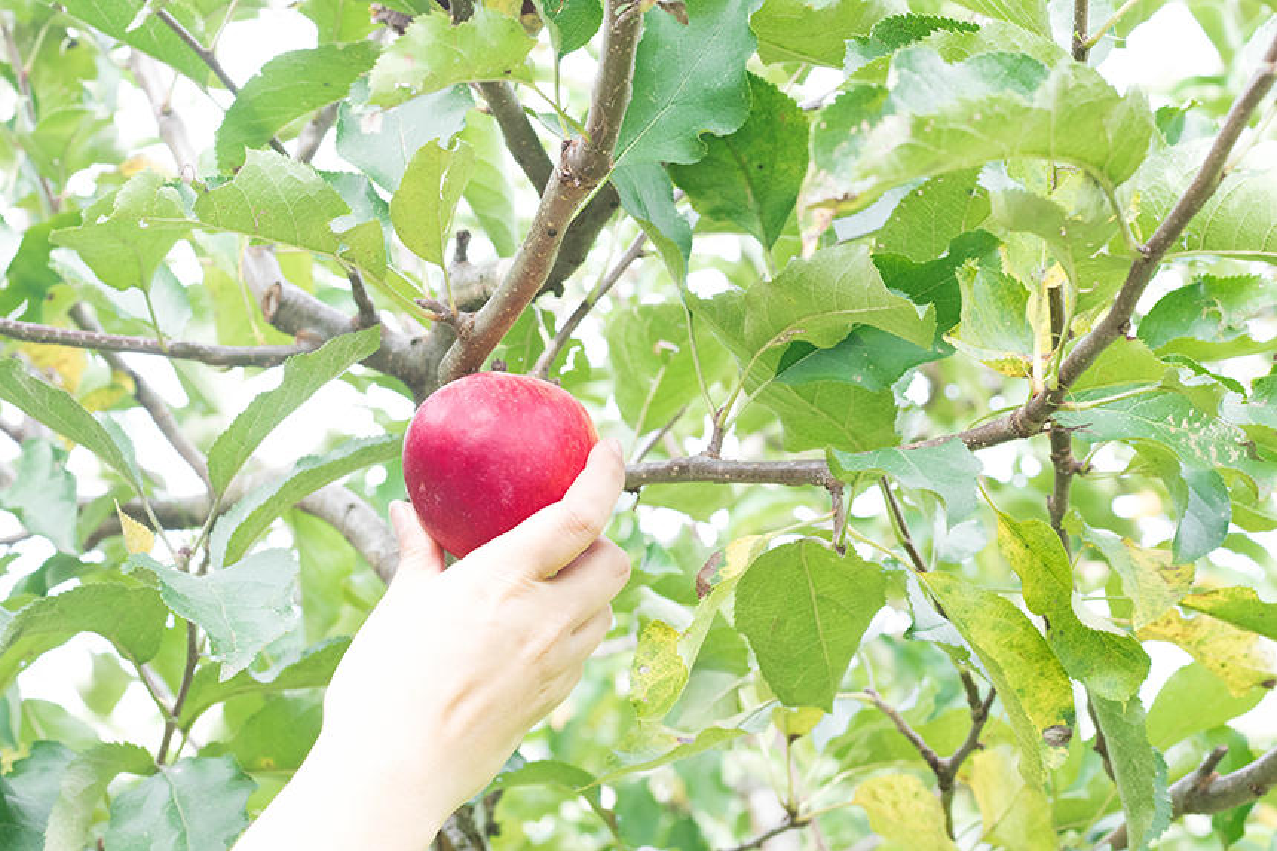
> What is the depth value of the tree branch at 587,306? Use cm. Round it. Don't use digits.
Sixty-eight centimetres.
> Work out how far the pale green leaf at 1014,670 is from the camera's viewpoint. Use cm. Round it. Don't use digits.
Fifty-one centimetres.
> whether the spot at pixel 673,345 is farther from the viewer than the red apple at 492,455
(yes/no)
Yes.
